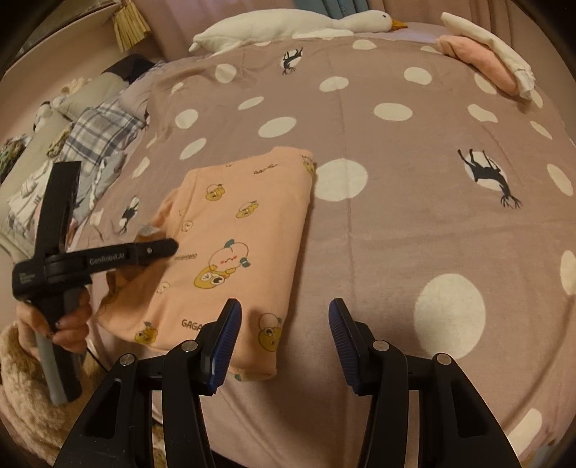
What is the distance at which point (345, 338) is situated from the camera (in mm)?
85

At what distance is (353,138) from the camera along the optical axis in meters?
0.270

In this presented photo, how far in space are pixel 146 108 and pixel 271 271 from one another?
2.780 ft

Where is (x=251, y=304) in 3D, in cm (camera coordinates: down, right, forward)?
(3.8, -2.4, 14.7)

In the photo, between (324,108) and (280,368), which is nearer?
(280,368)

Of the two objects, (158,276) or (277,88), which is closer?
(158,276)

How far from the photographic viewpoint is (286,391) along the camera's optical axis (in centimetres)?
14.1

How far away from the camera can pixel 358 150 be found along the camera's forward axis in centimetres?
25.2

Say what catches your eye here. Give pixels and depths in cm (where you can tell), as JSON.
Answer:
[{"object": "spotted bedspread", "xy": [396, 215], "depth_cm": 19.0}, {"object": "plush goose", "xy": [288, 21]}, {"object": "peach garment", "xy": [234, 230], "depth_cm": 19.3}]

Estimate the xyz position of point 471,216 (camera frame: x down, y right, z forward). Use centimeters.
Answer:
(-3.2, 18.4, 16.4)

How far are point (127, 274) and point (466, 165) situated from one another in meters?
0.401

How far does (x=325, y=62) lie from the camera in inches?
15.74

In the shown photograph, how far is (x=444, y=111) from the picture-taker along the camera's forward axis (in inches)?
10.08

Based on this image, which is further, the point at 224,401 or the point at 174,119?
the point at 174,119

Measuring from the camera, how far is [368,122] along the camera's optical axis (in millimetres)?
286

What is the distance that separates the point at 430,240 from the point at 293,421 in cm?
18.5

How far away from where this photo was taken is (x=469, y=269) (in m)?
0.143

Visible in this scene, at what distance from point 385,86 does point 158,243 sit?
0.482 metres
